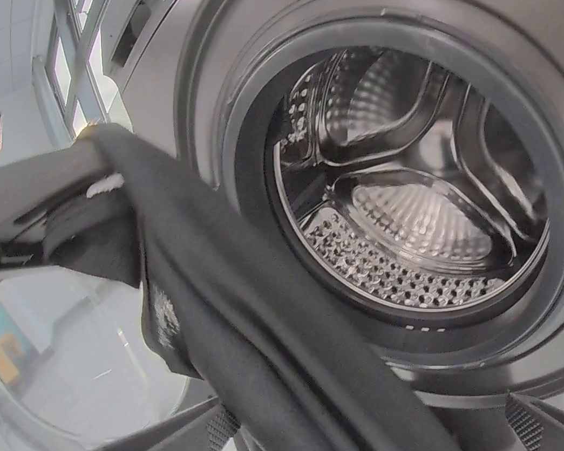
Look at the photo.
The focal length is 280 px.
1. Compare the depth of point (448, 13) and point (169, 35). Which is farther?
[1] point (169, 35)
[2] point (448, 13)
[1]
2. Compare the depth of point (478, 147) and point (203, 98). Which is farther?
[1] point (478, 147)
[2] point (203, 98)
[1]
3. Compare the depth of point (429, 359) and point (454, 149). Which is farther?
[1] point (454, 149)
[2] point (429, 359)
[1]
